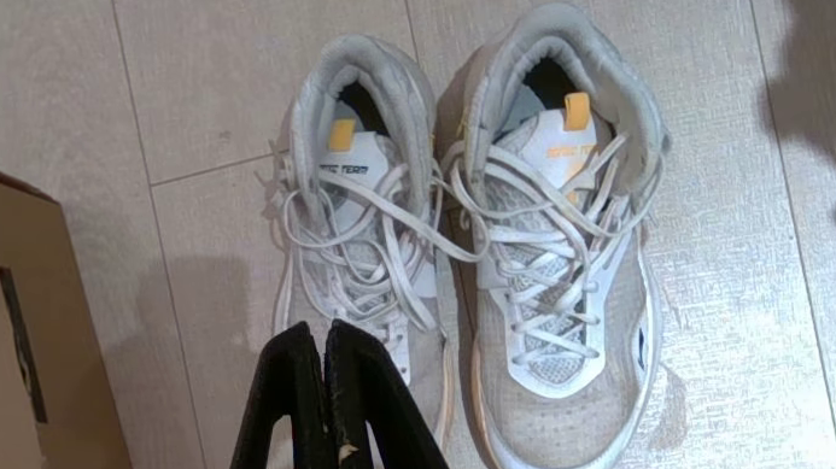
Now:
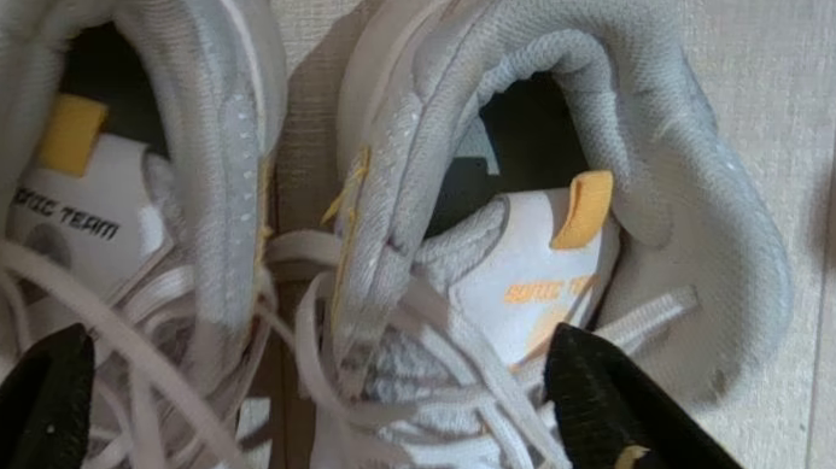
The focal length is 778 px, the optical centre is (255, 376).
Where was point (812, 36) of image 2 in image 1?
[731, 16]
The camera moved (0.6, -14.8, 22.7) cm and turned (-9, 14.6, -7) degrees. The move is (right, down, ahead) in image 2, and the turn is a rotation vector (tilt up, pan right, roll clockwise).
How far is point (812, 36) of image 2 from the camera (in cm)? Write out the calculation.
In image 1: (731, 16)
Lens distortion: too large to triangulate
Estimated depth ≈ 26.1 cm
